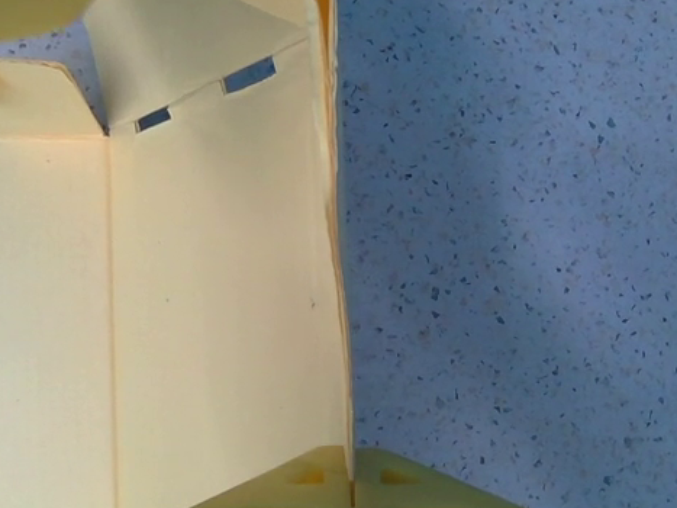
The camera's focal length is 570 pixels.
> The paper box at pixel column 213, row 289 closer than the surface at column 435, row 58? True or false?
True
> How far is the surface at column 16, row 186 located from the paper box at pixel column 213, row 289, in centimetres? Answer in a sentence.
The estimated distance from the paper box at pixel column 213, row 289 to the surface at column 16, row 186 is 6.8 cm.
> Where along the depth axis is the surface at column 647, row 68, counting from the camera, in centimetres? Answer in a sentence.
The distance from the camera to the surface at column 647, row 68 is 24.0 cm.
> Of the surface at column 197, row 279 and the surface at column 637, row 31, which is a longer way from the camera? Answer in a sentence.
Depth comparison of the surface at column 197, row 279 and the surface at column 637, row 31: the farther is the surface at column 637, row 31.
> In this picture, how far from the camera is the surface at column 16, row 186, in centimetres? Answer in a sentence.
The range from the camera to the surface at column 16, row 186 is 17.3 cm.
